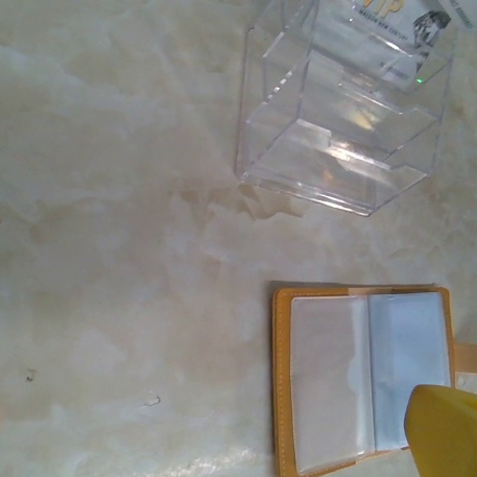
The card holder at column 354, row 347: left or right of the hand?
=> right
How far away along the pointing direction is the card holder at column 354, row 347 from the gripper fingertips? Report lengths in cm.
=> 12.6 cm
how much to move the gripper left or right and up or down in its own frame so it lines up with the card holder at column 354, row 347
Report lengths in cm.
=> right: 9.1 cm / down: 8.4 cm
